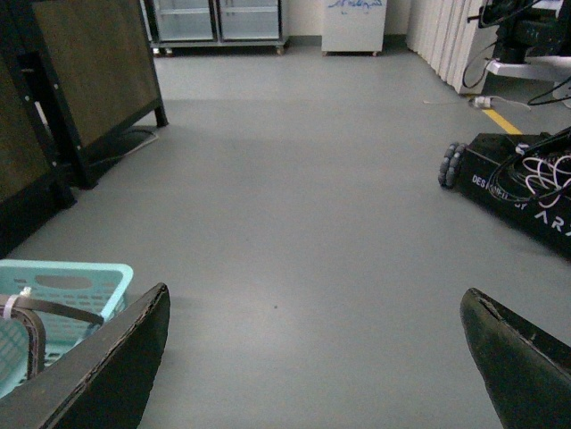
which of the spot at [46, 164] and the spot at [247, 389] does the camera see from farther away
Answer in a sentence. I think the spot at [46, 164].
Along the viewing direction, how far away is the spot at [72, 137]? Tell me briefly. Maybe 1.156m.
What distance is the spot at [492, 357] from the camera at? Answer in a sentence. I'd say 0.086m.
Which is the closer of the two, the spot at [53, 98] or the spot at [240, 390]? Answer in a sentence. The spot at [240, 390] is closer to the camera.
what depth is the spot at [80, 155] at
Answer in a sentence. The spot at [80, 155] sits about 1.204m away.
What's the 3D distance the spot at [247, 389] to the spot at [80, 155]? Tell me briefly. About 0.998m.
